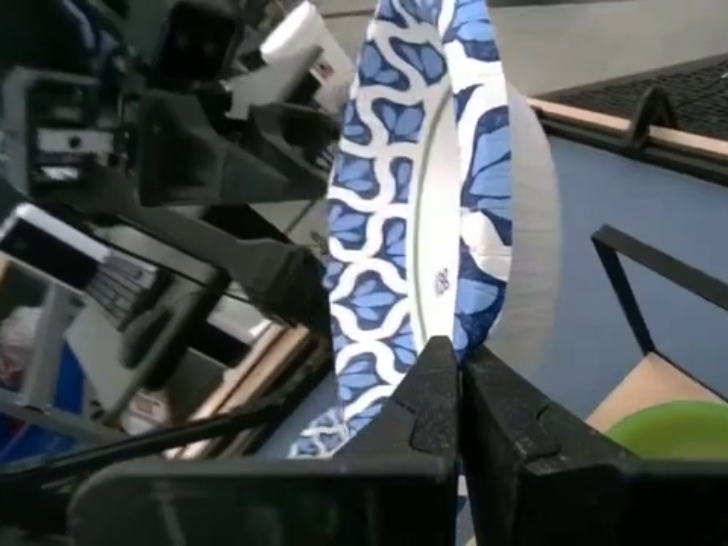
Where along the depth axis is the point at 396,480, counting from the camera, in m? Roughly is fine.

0.03

Distance of the point at 686,354 from the lens, in m? Roughly is fine.

0.36

Tell me the distance from the viewpoint to the point at 527,176. [m] Roughly is fine.

0.11

Q: distance between the point at 686,354 and the point at 396,480, in m? Roughly is fine.

0.41

What's the z-distance of the point at 291,407 from the camera, in m? Roughly is fine.

0.62

Report the depth value at the point at 170,181. [m] Roughly is fine.

0.27

Depth estimate for the point at 143,103, please. [m] Roughly is fine.

0.27

Work out how far the point at 78,93 is from the camera's viewpoint. [m] Roughly is fine.

0.26

